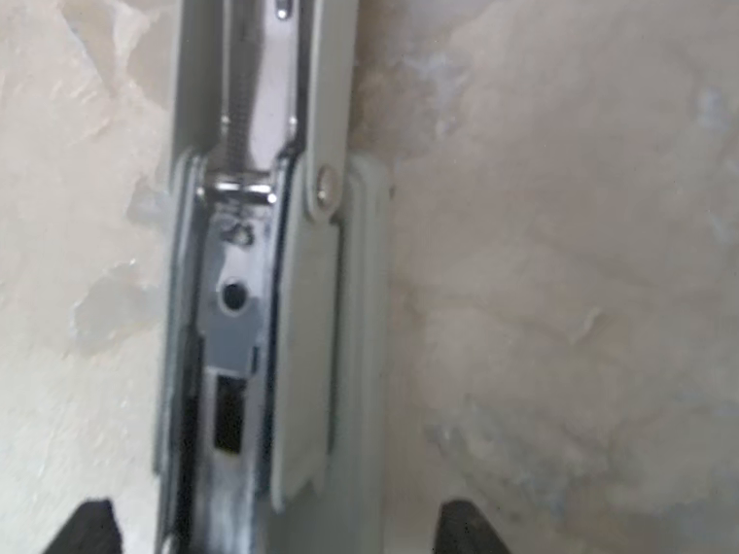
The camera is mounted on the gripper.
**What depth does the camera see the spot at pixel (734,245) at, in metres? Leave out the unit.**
0.102

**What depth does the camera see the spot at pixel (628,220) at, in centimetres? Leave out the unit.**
10.5

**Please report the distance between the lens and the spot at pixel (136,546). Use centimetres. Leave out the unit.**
13.4

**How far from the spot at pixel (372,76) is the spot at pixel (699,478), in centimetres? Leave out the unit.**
7.5

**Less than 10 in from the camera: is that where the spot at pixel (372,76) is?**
yes

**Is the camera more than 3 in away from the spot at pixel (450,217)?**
yes

